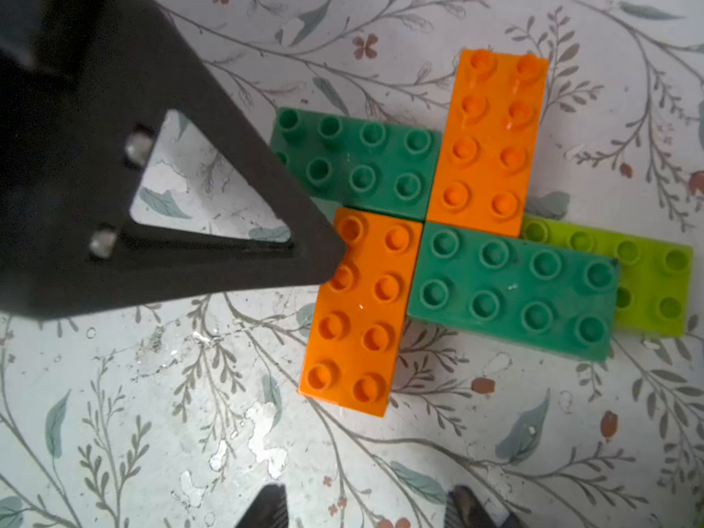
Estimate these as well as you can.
**Question:** To swap the places of the orange brick at (491, 128) and the lime brick at (657, 264), which way in the image must the orange brick at (491, 128) move, right or left?
(a) left (b) right
**Answer:** (b) right

**Question:** Of the two ends of the x-interval covering the green brick at (522, 292) and the lime brick at (657, 264), which, right or left, is set by the lime brick at (657, 264)?
(a) left (b) right
**Answer:** (b) right

